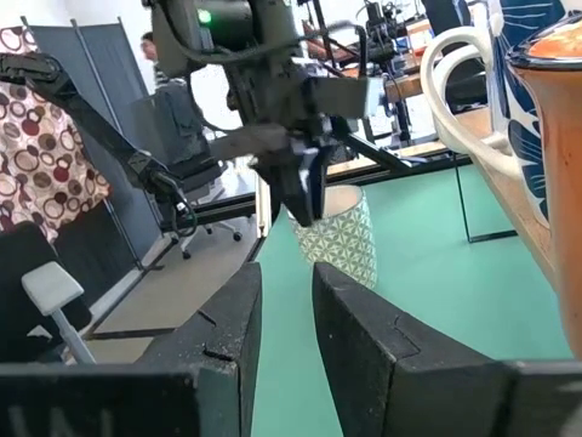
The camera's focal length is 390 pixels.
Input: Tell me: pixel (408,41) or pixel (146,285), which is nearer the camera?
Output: Pixel (408,41).
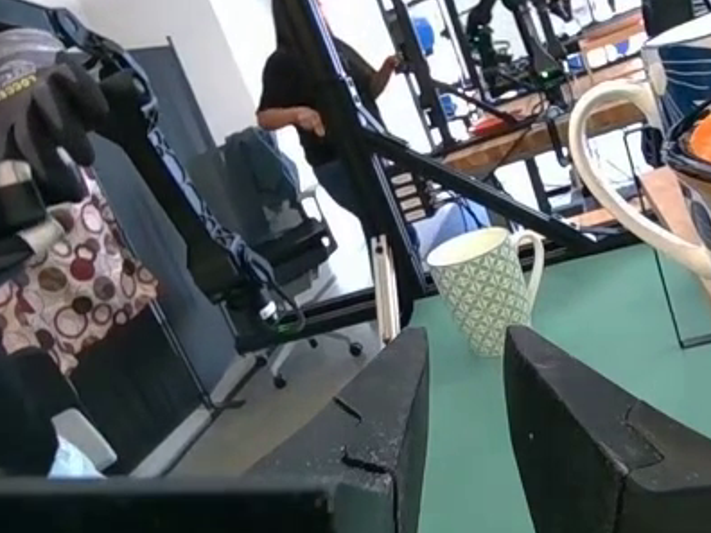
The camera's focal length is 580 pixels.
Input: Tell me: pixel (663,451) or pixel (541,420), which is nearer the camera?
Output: Pixel (663,451).
